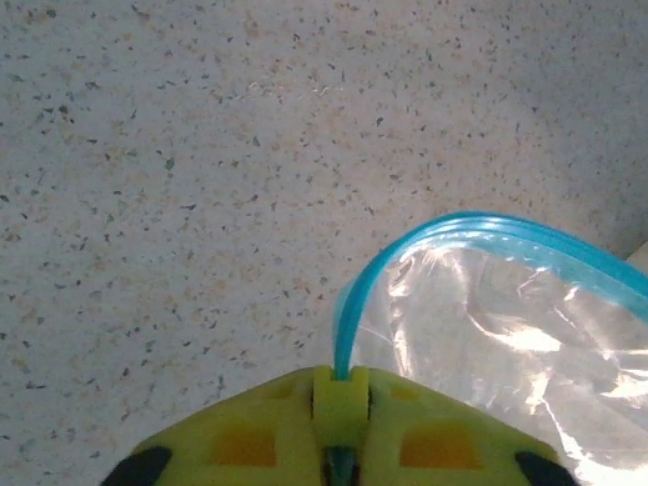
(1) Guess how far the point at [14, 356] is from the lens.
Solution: Roughly 0.148 meters.
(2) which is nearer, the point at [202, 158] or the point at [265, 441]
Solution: It looks like the point at [265, 441] is nearer.
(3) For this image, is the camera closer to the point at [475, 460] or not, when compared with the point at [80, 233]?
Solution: yes
